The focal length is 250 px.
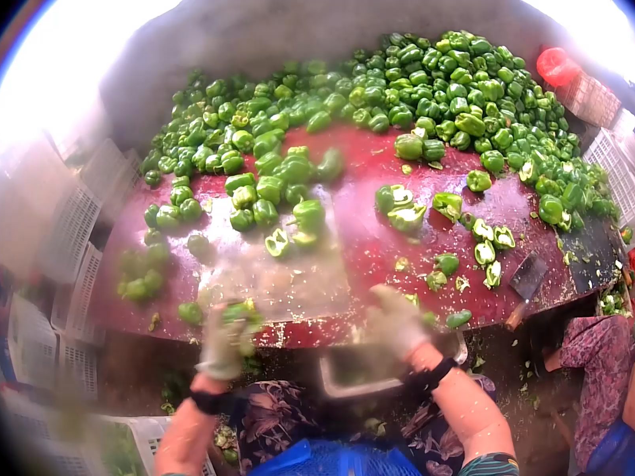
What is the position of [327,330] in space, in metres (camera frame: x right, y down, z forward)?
(0.020, 0.207, 0.522)

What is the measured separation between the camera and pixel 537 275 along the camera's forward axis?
46.7cm

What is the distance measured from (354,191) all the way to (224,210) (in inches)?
16.17

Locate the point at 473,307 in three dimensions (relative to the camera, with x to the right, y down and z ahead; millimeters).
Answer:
(368, 160, 476)

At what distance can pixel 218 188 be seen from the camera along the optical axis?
81.3 cm

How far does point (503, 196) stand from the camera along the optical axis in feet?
2.029

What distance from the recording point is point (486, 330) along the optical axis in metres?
0.698

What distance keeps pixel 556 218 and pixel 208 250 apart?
1.094 meters

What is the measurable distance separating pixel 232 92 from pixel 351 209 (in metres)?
0.877

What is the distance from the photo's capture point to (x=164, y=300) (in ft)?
2.030

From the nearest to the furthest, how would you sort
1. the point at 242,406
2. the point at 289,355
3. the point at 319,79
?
the point at 242,406, the point at 289,355, the point at 319,79

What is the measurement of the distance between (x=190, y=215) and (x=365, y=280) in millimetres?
576

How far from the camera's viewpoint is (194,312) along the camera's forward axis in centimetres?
54.7

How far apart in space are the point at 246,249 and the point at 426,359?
1.710 ft

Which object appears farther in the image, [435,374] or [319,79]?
[319,79]

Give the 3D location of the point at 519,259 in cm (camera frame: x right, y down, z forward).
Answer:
(55.9, 5.0, 50.9)

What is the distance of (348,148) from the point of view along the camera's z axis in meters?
0.813

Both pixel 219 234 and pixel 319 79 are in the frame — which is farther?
pixel 319 79

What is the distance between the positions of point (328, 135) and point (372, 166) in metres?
0.248

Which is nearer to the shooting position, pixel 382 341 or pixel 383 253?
pixel 382 341

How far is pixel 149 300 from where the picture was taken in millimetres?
620

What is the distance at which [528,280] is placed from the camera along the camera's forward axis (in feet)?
1.534

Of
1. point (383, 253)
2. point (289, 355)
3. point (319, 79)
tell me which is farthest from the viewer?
point (319, 79)
